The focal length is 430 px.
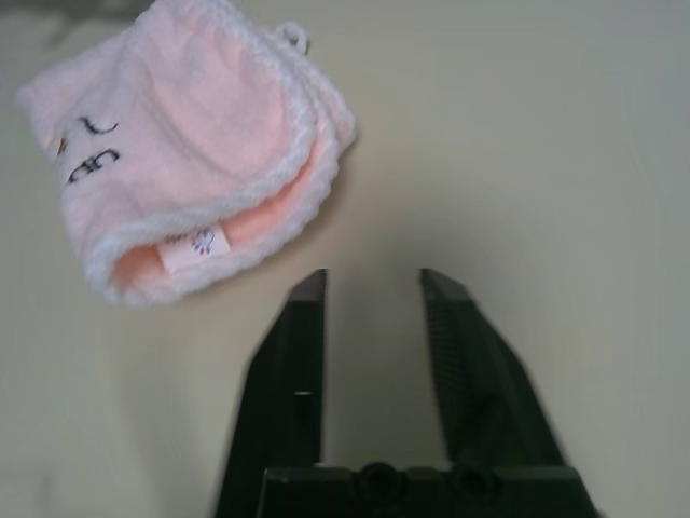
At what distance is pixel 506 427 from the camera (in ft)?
0.242

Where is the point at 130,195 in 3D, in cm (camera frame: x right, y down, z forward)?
(-7.6, -2.3, 15.7)

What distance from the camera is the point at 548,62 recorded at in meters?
0.204

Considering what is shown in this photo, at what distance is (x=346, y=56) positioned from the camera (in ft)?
0.798

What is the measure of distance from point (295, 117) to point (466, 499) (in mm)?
151

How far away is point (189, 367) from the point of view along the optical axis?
0.171 m

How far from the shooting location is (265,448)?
2.67 inches

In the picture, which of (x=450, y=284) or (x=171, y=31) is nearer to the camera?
(x=450, y=284)

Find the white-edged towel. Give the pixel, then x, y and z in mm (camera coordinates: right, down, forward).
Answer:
[184, 162], at (-61, -38, 171)

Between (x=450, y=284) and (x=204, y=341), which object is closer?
(x=450, y=284)

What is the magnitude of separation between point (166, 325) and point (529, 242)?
15.3cm

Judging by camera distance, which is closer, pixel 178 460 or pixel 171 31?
pixel 178 460

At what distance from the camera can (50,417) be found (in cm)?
17.5

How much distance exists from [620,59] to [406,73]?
98 millimetres

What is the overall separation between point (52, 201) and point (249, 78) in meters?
0.139

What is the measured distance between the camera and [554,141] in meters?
0.182

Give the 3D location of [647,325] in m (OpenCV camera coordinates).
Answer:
(0.102, 0.022, 0.138)

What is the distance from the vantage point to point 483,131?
194 mm
